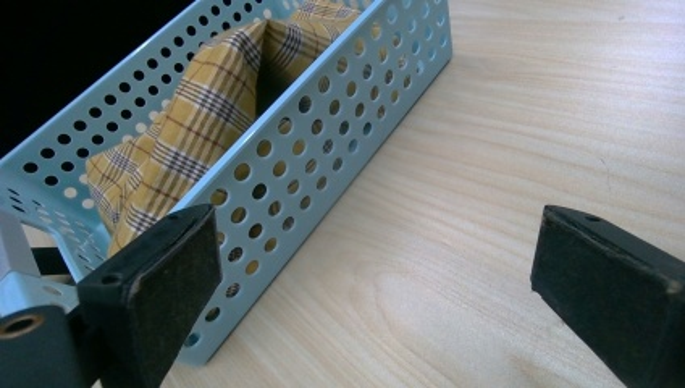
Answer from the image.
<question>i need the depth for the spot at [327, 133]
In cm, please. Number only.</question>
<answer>19.0</answer>
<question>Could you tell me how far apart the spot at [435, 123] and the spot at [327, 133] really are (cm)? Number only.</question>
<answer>8.0</answer>
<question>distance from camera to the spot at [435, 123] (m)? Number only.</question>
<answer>0.229</answer>
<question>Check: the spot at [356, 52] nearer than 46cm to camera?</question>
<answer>yes</answer>
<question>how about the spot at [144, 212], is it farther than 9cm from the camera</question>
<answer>yes</answer>
